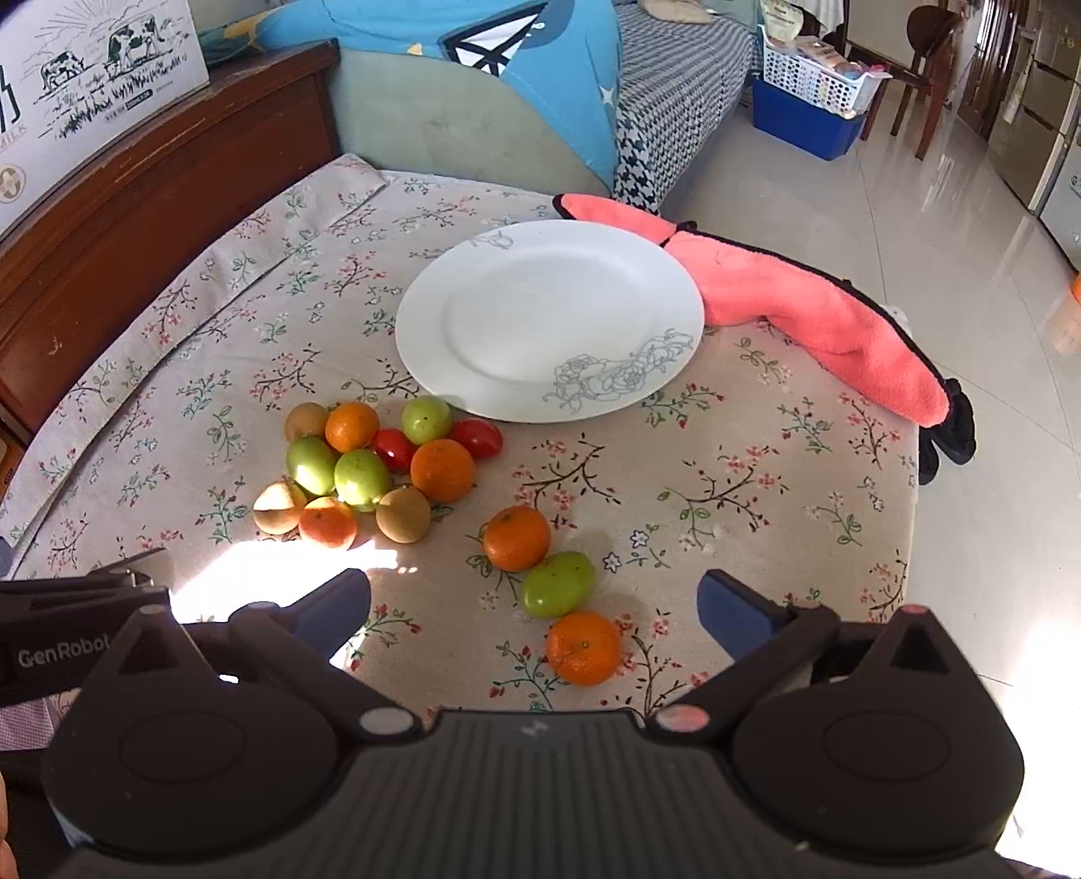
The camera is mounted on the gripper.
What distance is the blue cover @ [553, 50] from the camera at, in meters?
0.329 meters
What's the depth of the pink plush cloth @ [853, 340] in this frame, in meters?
0.288 meters
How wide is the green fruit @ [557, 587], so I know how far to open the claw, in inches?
1.4 inches
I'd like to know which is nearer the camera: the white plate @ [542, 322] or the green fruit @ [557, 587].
the green fruit
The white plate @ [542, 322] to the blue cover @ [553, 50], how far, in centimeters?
25.9 centimeters
